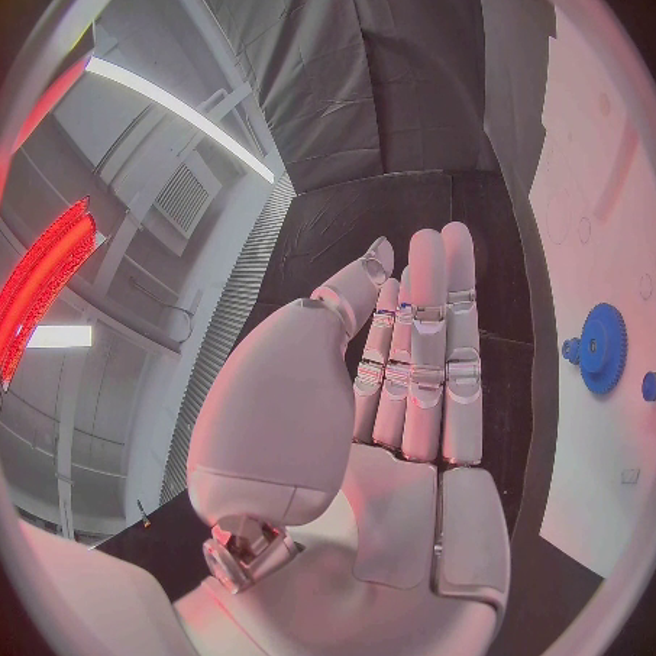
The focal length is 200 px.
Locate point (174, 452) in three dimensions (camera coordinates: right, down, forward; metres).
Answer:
(-1.235, 0.796, 1.170)

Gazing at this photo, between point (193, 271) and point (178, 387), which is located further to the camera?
point (193, 271)

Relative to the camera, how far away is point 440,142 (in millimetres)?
855

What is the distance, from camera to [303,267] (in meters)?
1.062

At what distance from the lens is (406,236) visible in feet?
2.822

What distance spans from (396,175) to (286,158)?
753 millimetres

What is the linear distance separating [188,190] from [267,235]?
3.411 feet

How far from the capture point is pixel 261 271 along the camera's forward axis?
133.4 centimetres

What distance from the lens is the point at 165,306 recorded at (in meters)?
1.655

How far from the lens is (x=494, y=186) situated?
2.476ft

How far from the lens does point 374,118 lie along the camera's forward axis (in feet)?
2.801

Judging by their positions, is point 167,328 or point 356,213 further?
point 167,328

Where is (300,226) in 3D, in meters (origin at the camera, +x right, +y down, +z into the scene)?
(-0.179, -0.524, 1.195)

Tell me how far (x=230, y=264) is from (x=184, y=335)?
70.1 centimetres

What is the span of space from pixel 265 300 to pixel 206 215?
1470 mm

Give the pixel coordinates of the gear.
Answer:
(603, 346)

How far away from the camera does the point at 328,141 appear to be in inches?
40.21

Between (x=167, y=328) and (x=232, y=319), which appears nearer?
(x=232, y=319)
